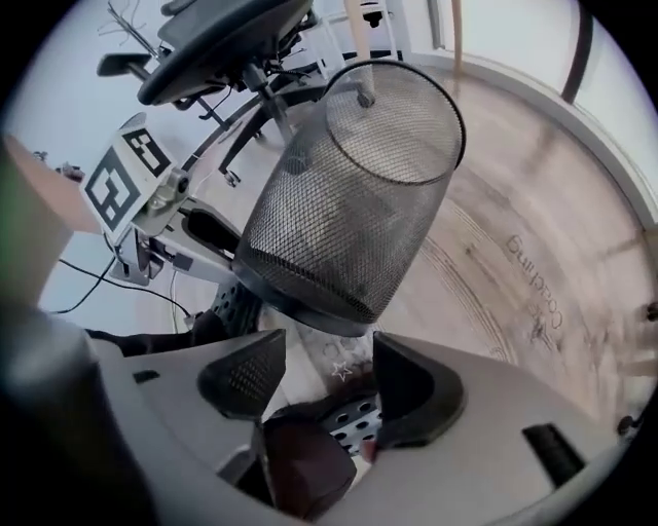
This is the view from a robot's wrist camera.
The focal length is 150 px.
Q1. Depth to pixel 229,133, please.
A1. 0.987 m

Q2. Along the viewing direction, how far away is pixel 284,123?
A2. 0.369 m

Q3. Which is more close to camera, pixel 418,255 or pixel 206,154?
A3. pixel 418,255

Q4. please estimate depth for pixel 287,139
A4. 0.361 m

